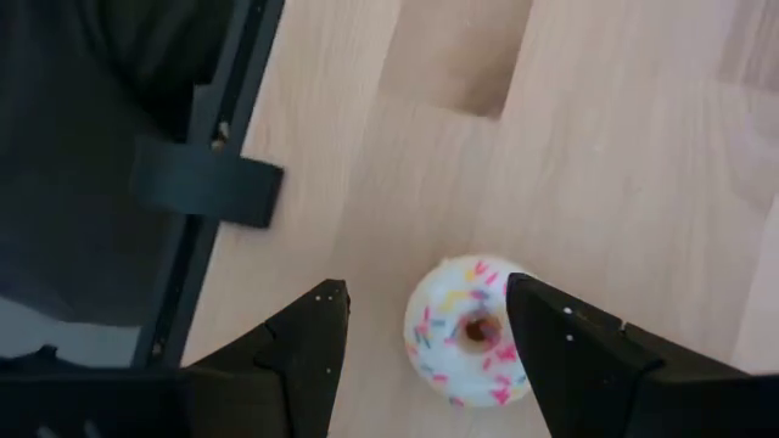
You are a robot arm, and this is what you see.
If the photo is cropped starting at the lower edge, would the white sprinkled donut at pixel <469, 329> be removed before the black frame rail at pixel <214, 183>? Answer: Yes.
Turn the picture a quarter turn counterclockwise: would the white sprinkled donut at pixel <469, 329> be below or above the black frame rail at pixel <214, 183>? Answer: Above.
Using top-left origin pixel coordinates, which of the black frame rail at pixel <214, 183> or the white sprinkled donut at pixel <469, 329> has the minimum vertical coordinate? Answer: The black frame rail.
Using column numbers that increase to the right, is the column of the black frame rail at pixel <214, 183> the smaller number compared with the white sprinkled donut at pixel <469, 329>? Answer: Yes.
